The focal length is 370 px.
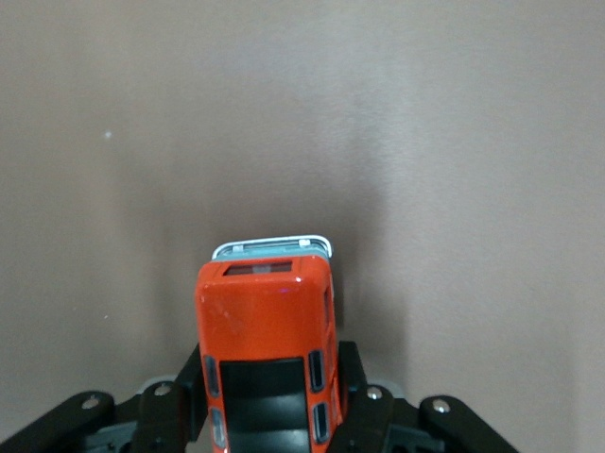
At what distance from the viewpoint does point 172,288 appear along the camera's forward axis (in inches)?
6.76

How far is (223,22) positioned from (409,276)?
0.139 metres

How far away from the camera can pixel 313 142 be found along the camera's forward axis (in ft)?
0.529

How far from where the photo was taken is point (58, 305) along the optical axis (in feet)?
0.575

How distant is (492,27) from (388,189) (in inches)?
3.15

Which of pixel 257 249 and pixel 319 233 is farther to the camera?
pixel 319 233

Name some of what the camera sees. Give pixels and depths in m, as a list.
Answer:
- bus (267, 351): 0.114 m

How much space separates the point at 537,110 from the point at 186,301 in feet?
0.583

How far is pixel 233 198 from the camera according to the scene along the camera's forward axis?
0.166 metres

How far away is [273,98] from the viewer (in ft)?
0.524

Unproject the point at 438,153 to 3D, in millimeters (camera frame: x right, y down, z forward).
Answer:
(58, -33, 159)

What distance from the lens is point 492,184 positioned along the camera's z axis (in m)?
0.160

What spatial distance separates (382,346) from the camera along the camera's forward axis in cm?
17.0

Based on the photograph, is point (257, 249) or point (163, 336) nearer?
point (257, 249)

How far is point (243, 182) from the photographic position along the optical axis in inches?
6.48

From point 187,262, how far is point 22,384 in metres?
0.107

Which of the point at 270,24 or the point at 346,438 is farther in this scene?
the point at 270,24

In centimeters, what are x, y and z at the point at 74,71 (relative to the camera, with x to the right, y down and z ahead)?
(-10.3, -7.0, 16.2)
